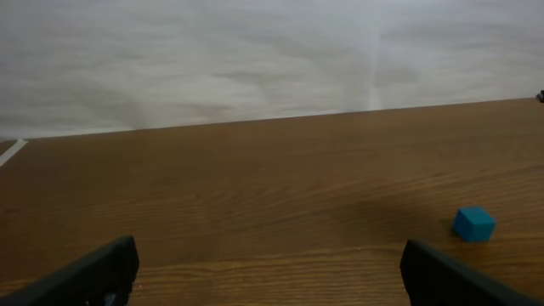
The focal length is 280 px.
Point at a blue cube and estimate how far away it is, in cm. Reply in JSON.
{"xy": [473, 223], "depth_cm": 29.5}
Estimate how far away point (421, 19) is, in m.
0.55
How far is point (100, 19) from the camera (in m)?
0.49
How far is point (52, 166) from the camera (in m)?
0.49
